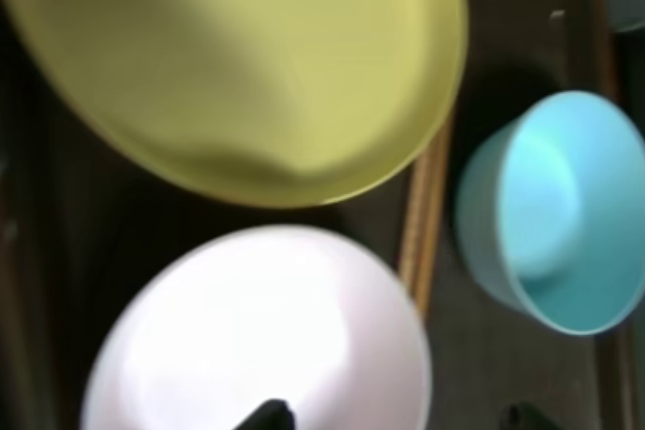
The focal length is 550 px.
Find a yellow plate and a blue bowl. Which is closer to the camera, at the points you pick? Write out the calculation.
Yellow plate: at (252, 54), depth ≈ 22.9 cm
Blue bowl: at (557, 196), depth ≈ 32.1 cm
Comparison: 22.9 < 32.1
Closer to the camera: yellow plate
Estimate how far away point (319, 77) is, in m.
0.24
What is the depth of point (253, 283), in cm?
22.4
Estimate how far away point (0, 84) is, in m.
0.18
